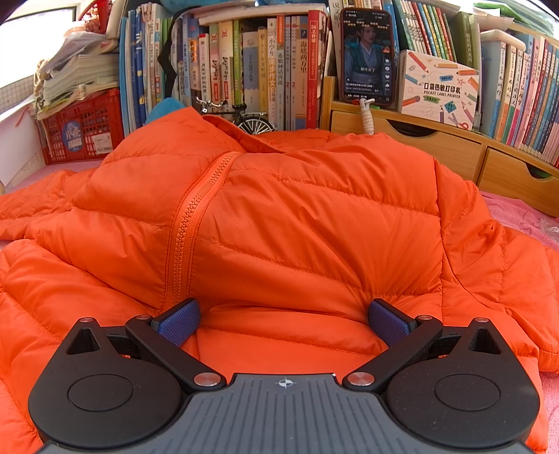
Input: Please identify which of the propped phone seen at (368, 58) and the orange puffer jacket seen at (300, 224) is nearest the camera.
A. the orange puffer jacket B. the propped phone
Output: A.
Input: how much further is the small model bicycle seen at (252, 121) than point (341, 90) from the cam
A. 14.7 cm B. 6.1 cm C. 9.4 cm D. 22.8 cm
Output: B.
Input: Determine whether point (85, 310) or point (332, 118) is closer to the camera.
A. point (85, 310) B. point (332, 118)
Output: A.
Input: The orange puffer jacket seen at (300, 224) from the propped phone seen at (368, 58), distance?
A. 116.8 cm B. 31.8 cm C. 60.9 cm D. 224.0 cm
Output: B.
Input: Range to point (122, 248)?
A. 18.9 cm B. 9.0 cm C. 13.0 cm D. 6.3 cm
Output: C.
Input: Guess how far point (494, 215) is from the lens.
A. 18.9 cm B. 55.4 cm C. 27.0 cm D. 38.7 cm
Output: C.
